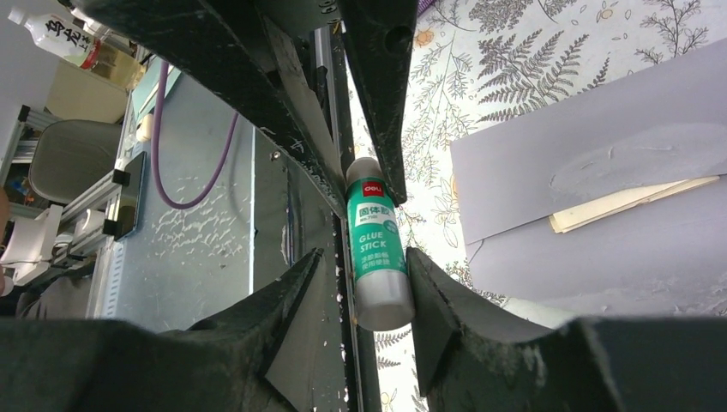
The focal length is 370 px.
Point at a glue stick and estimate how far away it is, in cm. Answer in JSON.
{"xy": [385, 302], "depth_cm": 11.7}
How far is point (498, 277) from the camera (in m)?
0.27
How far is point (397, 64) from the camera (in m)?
0.10
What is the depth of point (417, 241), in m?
0.32
